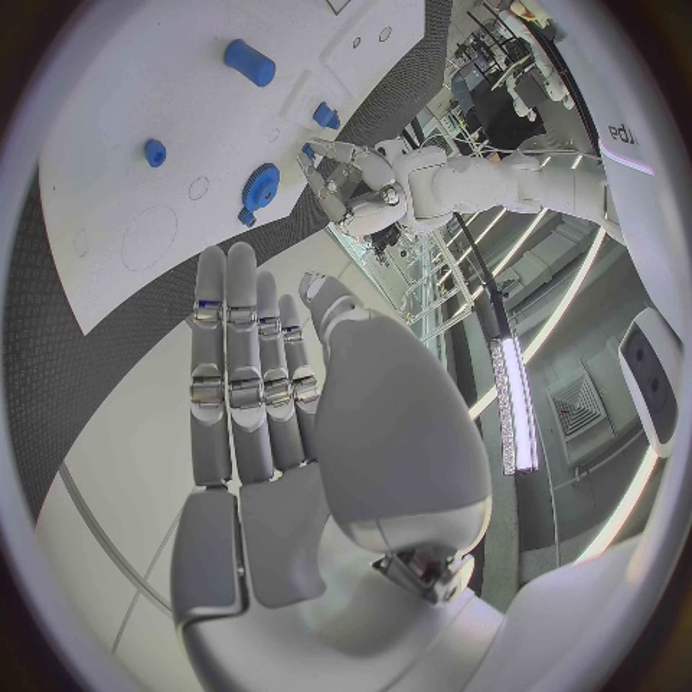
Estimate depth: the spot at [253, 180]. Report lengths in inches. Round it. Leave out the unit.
8
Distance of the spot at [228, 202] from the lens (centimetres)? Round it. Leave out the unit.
20
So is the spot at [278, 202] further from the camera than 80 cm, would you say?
No.
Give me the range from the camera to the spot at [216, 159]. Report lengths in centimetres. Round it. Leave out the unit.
14
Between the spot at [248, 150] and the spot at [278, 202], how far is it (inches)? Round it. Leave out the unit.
6
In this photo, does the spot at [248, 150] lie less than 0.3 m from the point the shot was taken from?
Yes.
